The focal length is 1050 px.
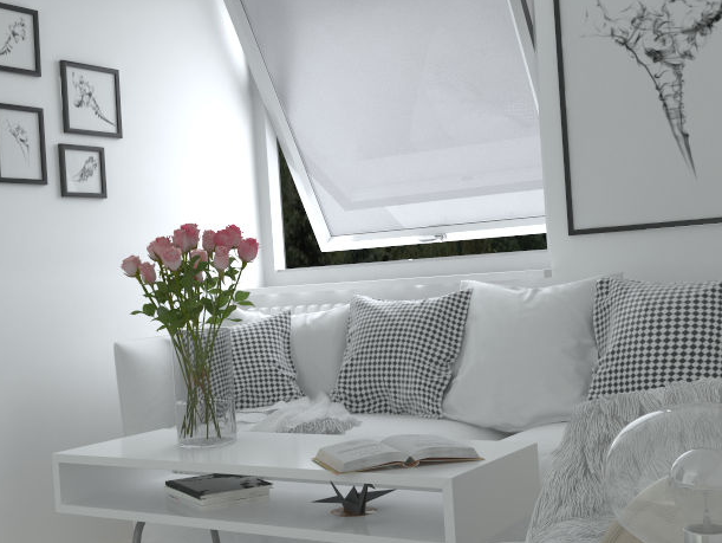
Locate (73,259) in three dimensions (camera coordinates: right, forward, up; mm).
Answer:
(-1056, 3794, 44)

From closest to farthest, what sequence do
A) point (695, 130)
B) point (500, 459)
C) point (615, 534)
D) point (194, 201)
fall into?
point (615, 534) < point (500, 459) < point (695, 130) < point (194, 201)

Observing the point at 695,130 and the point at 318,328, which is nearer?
the point at 695,130

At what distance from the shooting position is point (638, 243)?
12.3ft

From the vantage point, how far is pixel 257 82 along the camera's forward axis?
15.4ft

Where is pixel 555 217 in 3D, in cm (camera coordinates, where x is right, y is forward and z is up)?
(71, 389, 20)

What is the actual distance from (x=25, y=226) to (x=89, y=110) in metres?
0.55

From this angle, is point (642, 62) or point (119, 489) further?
point (642, 62)

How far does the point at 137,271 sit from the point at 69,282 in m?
1.08

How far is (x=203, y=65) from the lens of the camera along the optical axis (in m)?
4.50

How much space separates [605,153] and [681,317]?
33.5 inches

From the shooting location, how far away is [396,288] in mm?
4251

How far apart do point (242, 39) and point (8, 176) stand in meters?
1.44

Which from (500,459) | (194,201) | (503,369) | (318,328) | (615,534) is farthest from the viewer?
(194,201)

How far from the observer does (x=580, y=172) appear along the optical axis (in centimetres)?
383

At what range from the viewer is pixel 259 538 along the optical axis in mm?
3296

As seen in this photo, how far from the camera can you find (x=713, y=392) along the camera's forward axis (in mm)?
1985

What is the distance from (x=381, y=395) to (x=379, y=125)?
4.59ft

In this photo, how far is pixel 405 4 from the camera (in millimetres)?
4216

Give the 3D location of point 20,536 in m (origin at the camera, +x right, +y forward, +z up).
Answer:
(-1.17, 3.51, -0.91)

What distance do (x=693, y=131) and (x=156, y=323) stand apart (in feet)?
6.93

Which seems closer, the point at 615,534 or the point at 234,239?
the point at 615,534

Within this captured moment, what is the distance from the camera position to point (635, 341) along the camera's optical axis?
3.17 m
